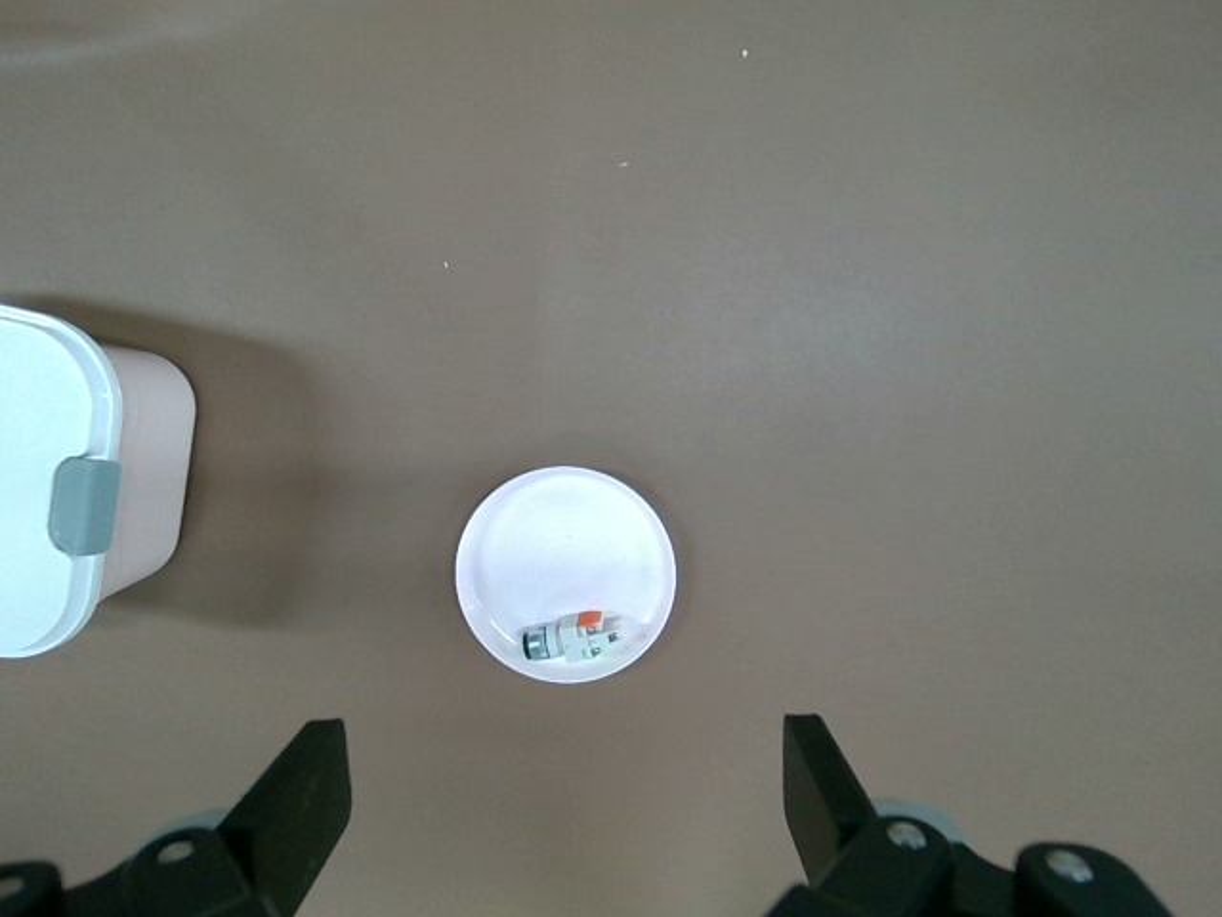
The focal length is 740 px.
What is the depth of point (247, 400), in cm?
63.1
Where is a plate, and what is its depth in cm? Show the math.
Position in the image: (562, 543)
Endpoints: (457, 575), (674, 575)
Size in pixels = 674 - 457 = 217 px
Real size ~ 18.2 cm
Depth = focal length * real size / size in pixels = 740 * 18.2 / 217 = 62.1 cm
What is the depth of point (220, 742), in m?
0.660
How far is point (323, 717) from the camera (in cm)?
65.3
